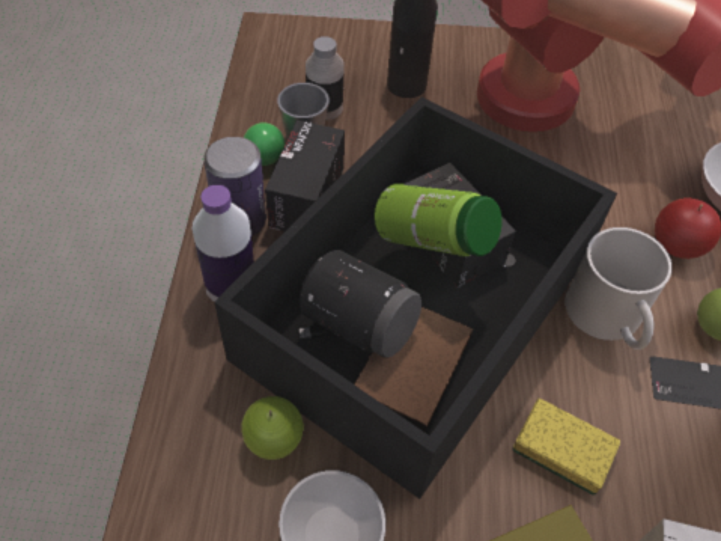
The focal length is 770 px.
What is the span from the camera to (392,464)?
0.764 meters

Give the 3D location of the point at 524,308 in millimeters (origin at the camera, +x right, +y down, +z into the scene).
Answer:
(163, 37, 775)

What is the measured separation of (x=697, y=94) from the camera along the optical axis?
964 mm

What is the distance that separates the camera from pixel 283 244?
809 mm

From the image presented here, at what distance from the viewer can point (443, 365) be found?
84.3 centimetres

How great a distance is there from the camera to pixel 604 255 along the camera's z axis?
2.977 feet

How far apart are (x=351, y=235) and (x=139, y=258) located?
1.269m

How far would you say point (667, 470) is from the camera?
81.1 cm

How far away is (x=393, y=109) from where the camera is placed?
1108 millimetres

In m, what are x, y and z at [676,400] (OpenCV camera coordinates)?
(0.342, 0.140, 0.857)

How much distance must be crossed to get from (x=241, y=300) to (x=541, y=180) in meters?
0.380

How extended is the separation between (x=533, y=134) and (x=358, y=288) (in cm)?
43.0

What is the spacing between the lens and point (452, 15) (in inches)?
108.12
